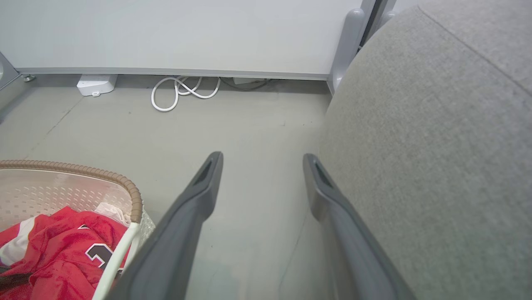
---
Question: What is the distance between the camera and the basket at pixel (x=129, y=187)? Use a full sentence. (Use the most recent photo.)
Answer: The basket at pixel (x=129, y=187) appears at a camera distance of 9.5 inches.

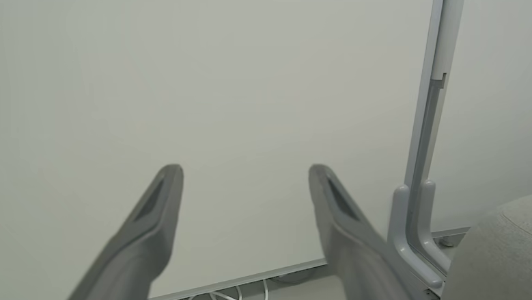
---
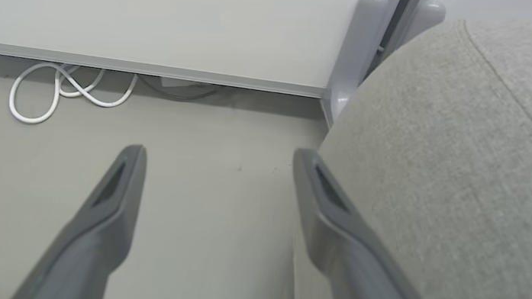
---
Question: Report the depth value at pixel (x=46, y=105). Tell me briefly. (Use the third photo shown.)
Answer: From the lens, pixel (x=46, y=105) is about 22.1 inches away.

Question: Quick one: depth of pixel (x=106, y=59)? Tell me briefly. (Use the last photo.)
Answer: Judging by eye, pixel (x=106, y=59) is 21.8 inches from the camera.

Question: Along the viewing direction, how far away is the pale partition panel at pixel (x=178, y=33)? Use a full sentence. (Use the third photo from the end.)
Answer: The pale partition panel at pixel (x=178, y=33) is at a depth of 18.9 inches.

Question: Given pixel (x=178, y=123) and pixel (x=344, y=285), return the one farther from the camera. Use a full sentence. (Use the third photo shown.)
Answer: Between pixel (x=178, y=123) and pixel (x=344, y=285), the one lying at greater depth is pixel (x=178, y=123).

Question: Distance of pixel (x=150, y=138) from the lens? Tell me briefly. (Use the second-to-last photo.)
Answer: Along the camera's viewing axis, pixel (x=150, y=138) is 22.5 inches out.

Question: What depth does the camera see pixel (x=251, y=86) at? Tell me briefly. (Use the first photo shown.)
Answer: The distance from the camera to pixel (x=251, y=86) is 24.9 inches.

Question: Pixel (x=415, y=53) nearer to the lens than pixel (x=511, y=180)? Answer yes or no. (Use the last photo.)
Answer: no

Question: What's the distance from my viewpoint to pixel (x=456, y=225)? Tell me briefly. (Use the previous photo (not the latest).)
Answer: The distance between the lens and pixel (x=456, y=225) is 36.3 inches.

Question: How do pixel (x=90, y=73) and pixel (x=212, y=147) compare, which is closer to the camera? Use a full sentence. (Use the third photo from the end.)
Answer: Measured from the camera, the closer of pixel (x=90, y=73) and pixel (x=212, y=147) is pixel (x=212, y=147).

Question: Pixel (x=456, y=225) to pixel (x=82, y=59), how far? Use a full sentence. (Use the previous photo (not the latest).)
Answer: The real-world distance between pixel (x=456, y=225) and pixel (x=82, y=59) is approximately 38.5 inches.

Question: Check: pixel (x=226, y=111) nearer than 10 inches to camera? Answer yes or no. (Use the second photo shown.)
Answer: no

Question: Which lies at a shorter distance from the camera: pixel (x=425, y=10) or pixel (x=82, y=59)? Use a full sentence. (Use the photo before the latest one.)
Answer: Of pixel (x=425, y=10) and pixel (x=82, y=59), the shallower in depth is pixel (x=82, y=59).

